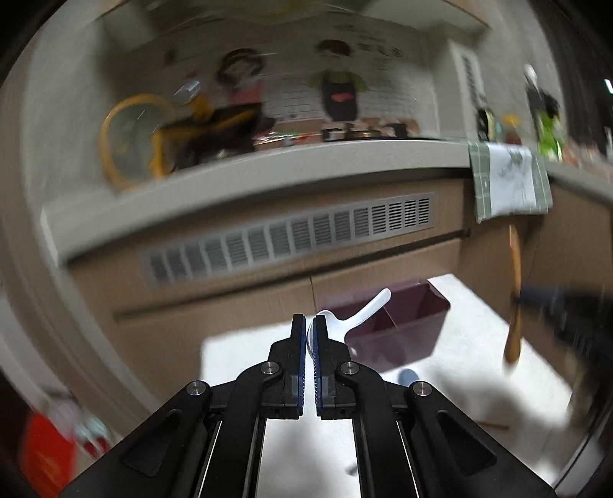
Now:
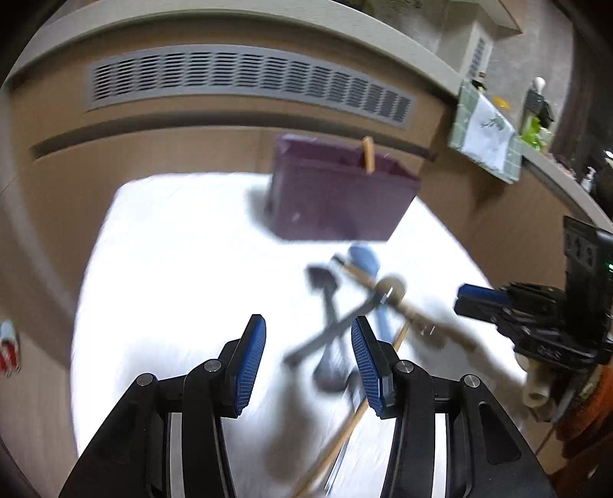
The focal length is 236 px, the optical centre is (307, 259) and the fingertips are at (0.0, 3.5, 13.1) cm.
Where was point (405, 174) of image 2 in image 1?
[435, 304]
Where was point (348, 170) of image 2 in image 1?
[383, 333]
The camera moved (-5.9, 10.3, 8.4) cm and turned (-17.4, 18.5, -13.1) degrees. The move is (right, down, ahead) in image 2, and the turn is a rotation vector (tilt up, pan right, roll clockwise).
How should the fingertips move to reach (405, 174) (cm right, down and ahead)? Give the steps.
Same point in image 1: (435, 304)
Lens distortion: too large to triangulate
Estimated depth ≈ 30.0 cm
Right of the camera ≈ 14.0 cm
Down from the camera ≈ -12.0 cm
Offset = (right, down, depth) − fingertips = (14.0, -12.0, 30.0) − (0.0, 3.5, 13.1) = (14.0, -15.5, 16.9) cm
Would the fingertips close on that exact spot? no
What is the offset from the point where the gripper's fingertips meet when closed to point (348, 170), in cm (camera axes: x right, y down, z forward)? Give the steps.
Same point in image 1: (383, 333)
Lens distortion: too large to triangulate
Estimated depth ≈ 22.8 cm
Right of the camera ≈ 4.2 cm
Down from the camera ≈ -9.1 cm
Offset = (right, down, depth) − fingertips = (4.2, -9.1, 22.8) − (0.0, 3.5, 13.1) = (4.2, -12.6, 9.7) cm
Would the fingertips close on that exact spot? no
